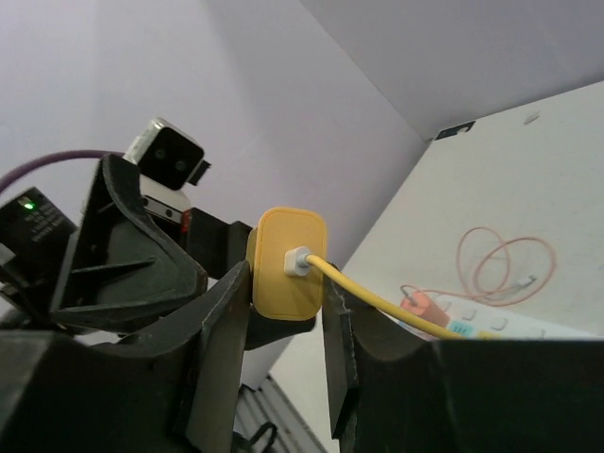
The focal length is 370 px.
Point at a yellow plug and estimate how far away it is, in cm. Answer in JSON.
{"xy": [281, 296], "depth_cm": 13.7}
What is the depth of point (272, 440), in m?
0.58
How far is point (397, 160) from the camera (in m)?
0.94
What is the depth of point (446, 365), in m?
0.03
